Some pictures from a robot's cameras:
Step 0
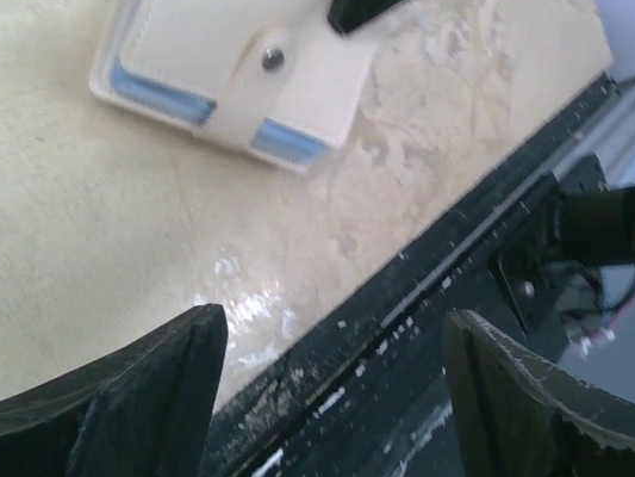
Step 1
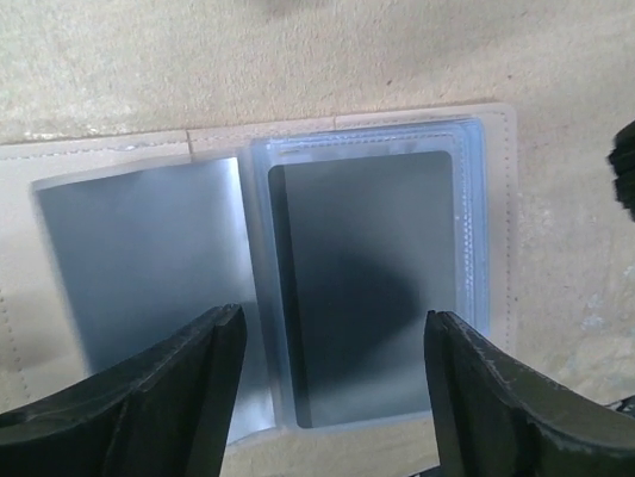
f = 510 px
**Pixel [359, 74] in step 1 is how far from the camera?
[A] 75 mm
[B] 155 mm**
B

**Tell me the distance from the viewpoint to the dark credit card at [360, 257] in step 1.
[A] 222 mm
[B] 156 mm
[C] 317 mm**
B

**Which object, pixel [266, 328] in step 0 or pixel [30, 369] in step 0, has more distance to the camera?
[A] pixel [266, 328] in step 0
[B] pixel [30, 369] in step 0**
A

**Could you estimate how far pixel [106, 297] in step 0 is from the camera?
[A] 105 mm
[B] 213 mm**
B

